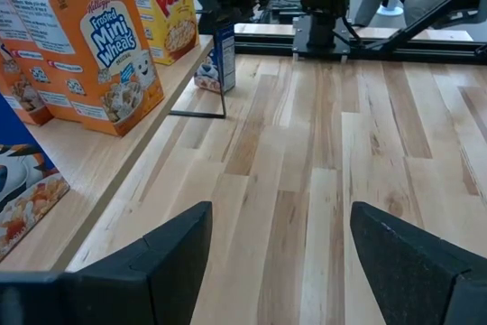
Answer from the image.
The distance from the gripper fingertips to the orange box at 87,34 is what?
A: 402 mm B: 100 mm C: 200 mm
C
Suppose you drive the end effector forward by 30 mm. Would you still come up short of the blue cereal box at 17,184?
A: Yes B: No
A
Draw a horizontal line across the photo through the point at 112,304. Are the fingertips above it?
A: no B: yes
B
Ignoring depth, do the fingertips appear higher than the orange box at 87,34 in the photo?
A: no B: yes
A
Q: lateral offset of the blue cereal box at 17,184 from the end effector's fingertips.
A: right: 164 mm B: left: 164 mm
B
